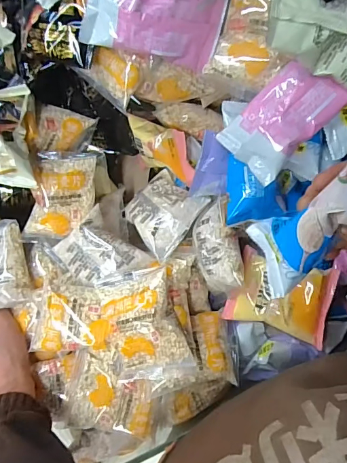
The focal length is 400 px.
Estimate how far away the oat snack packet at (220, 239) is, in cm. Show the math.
Edge pixels: (209, 206), (228, 295)
Real span ≈ 9.2 cm
Span in pixels = √((228 - 209)² + (295 - 206)²) = 91 px
Depth = focal length · real span / span in pixels = 400 · 9.2 / 91 = 40.4 cm
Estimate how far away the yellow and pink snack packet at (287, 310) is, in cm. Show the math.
Edge pixels: (220, 312), (322, 345)
Real span ≈ 10.9 cm
Span in pixels = √((322 - 220)² + (345 - 312)²) = 107 px
Depth = focal length · real span / span in pixels = 400 · 10.9 / 107 = 40.7 cm
